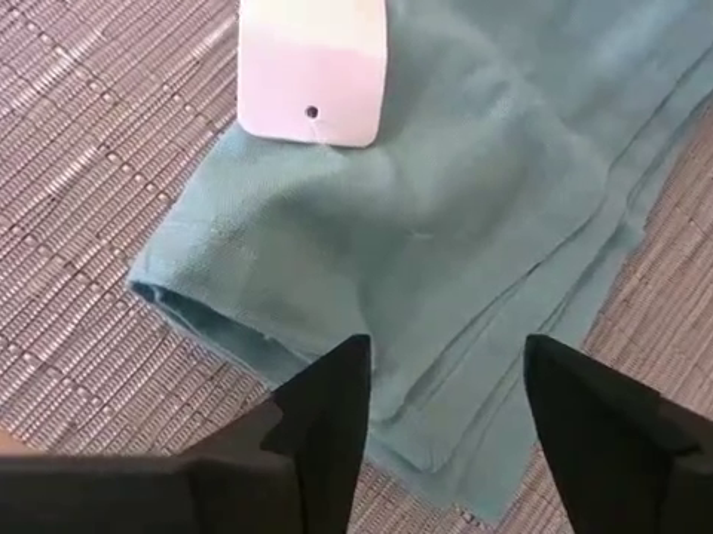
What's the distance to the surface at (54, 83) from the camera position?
146 mm
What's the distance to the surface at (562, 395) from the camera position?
83 mm
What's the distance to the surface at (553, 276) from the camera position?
170 mm
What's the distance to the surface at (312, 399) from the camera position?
73 mm
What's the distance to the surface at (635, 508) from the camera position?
61 mm
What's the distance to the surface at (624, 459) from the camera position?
64 mm
